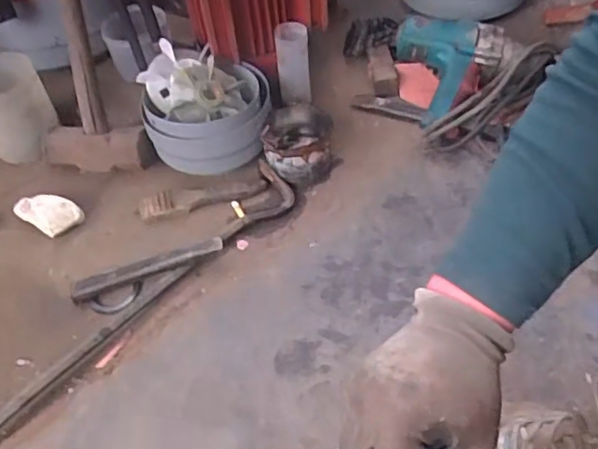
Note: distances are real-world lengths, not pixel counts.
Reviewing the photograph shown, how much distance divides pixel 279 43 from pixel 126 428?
1.925 feet

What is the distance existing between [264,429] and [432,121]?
1.634ft

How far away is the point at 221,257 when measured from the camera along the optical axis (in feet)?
2.740

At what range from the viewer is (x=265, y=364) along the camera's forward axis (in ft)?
2.375

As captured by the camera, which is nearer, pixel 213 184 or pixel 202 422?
pixel 202 422

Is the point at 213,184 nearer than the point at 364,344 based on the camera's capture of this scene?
No

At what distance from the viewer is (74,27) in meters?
0.854

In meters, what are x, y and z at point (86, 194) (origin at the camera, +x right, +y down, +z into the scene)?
(-0.317, -0.045, 0.918)

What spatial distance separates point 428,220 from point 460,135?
0.512 feet

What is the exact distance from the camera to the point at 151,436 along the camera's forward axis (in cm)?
67.1

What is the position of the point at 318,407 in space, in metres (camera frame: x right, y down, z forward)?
(0.021, 0.201, 0.676)

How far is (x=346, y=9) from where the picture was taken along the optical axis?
1.150 m

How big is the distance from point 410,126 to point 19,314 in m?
0.625

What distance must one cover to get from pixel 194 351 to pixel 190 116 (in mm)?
339

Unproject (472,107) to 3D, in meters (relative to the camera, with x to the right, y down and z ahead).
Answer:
(0.254, -0.170, 0.896)

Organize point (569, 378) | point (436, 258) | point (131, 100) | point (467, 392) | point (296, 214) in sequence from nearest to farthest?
point (467, 392) < point (569, 378) < point (436, 258) < point (296, 214) < point (131, 100)

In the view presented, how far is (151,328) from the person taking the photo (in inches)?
30.41

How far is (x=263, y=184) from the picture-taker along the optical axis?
0.897m

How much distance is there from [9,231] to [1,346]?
184 mm

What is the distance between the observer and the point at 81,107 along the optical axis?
35.53 inches

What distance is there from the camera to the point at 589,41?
418 millimetres

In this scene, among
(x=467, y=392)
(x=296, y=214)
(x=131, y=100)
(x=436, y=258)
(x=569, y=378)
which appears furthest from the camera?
(x=131, y=100)

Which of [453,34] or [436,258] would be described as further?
[453,34]
